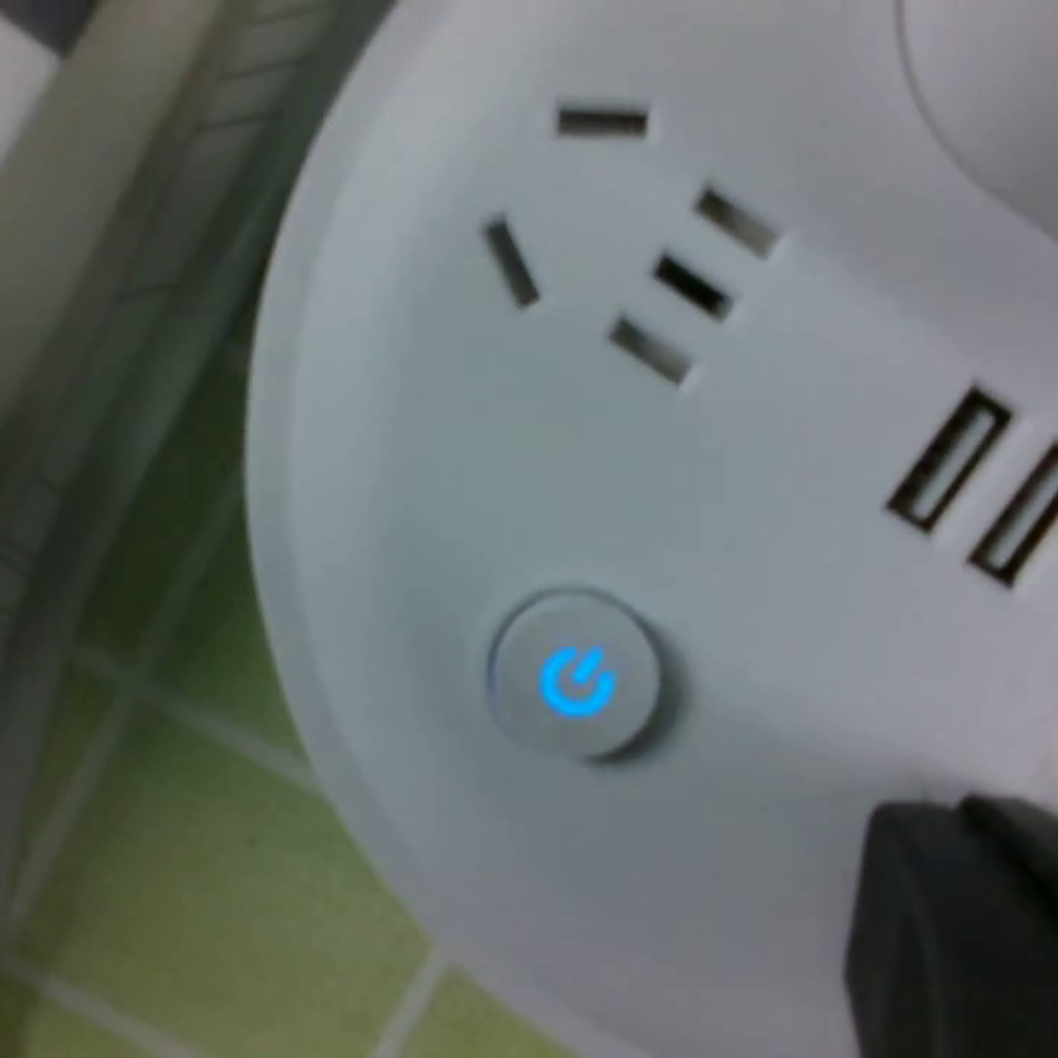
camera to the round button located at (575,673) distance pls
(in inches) 4.7 inches
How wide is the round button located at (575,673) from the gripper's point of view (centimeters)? 1.5 centimeters
